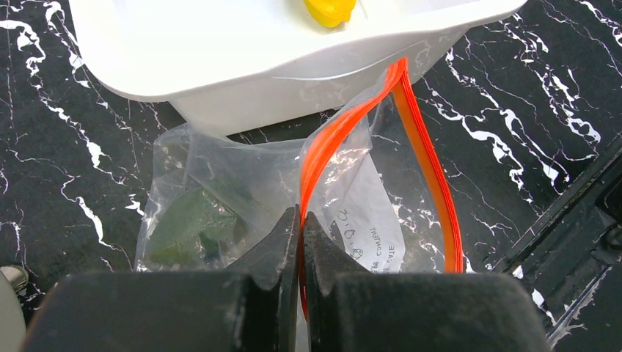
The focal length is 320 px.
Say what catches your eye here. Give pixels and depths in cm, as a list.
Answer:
- dark green avocado (193, 227): 30.4 cm
- red-orange zipper (338, 136): 15.0 cm

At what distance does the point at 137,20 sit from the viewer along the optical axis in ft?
0.791

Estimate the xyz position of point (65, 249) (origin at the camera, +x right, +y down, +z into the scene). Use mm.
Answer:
(-220, 65, 288)

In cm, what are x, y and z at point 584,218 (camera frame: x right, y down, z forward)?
(30.5, 4.3, 34.2)

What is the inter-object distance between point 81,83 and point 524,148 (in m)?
0.490

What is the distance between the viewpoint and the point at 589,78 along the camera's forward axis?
39.0cm

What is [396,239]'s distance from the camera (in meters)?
0.221

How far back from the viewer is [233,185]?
0.319 metres

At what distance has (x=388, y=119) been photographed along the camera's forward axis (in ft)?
1.152

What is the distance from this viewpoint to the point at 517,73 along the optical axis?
383mm

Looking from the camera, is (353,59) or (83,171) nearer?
(353,59)

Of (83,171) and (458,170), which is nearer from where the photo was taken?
(83,171)

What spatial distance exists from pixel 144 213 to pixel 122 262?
48mm

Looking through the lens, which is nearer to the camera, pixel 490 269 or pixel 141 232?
pixel 141 232

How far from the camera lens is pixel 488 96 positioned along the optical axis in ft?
1.215

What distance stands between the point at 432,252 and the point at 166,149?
28.7cm

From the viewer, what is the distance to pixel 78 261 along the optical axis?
0.941 feet

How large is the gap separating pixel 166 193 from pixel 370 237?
204mm
